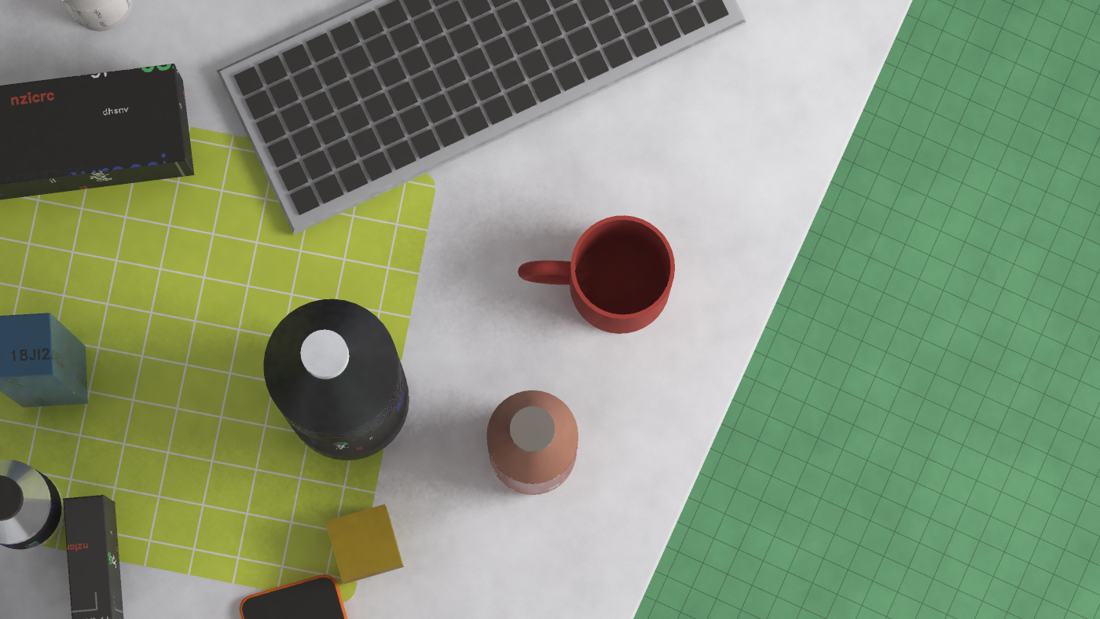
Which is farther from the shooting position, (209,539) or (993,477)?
(993,477)

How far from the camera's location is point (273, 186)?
9.328ft

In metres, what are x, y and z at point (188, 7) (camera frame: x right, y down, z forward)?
(-0.260, -0.217, 2.872)

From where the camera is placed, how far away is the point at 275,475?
2833 mm

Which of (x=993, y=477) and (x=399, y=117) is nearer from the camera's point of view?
(x=399, y=117)

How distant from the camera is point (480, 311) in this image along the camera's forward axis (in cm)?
284.7

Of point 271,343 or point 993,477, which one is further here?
point 993,477

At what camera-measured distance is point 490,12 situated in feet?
9.376

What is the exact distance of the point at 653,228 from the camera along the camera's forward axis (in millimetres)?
2760

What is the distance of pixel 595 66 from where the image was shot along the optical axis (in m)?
2.850

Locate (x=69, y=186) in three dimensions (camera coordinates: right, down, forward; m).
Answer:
(-0.341, -0.087, 2.835)

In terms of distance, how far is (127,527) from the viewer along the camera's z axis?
9.280ft

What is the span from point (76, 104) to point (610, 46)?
0.382m

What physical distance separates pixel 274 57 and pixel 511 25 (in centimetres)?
17.1

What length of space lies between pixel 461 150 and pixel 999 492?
0.861 meters

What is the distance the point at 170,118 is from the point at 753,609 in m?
0.932

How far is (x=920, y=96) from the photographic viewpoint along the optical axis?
356.1 cm
